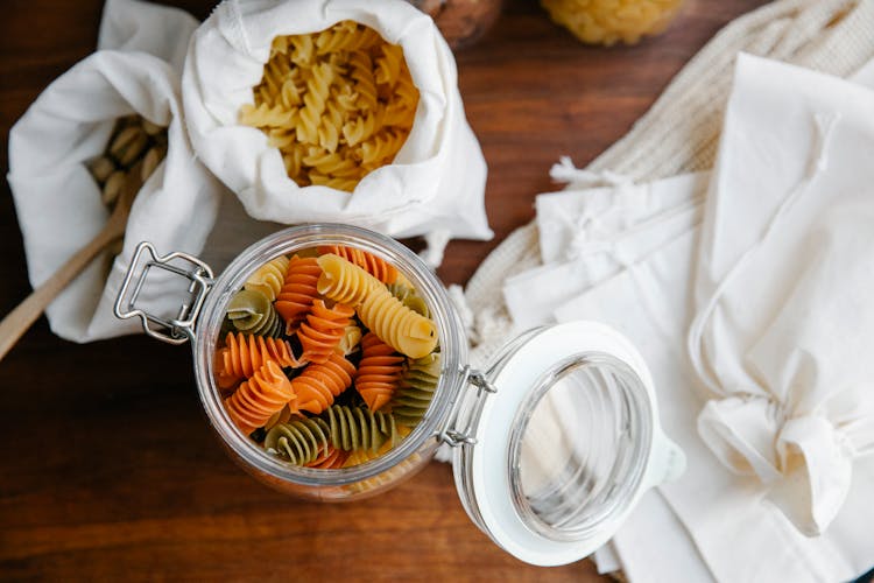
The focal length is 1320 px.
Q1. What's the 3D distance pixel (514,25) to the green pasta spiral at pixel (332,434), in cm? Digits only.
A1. 23.5

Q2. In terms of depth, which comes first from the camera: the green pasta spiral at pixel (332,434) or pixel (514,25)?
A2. green pasta spiral at pixel (332,434)

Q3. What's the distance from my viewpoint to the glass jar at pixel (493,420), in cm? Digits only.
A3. 50.0

